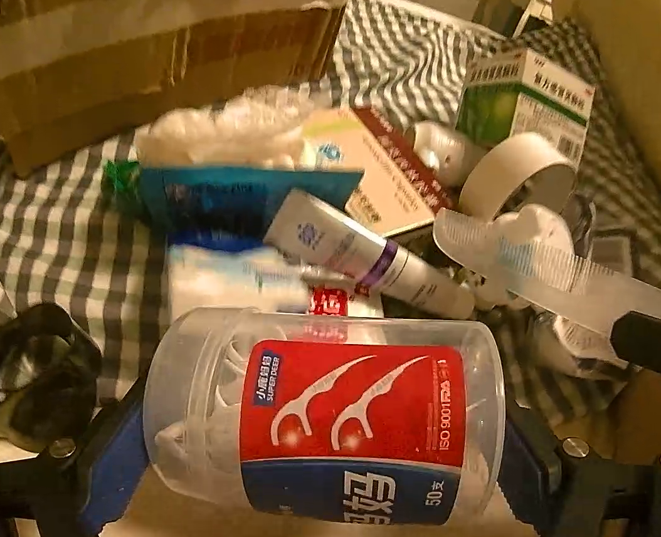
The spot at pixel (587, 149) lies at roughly 31.3 cm from the camera.
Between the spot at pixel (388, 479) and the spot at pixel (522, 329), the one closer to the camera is the spot at pixel (388, 479).
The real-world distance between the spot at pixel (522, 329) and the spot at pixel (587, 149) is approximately 22.9 cm.
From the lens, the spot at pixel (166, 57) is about 19.0 cm away.
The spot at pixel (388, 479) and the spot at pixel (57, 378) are 14.5 cm apart.
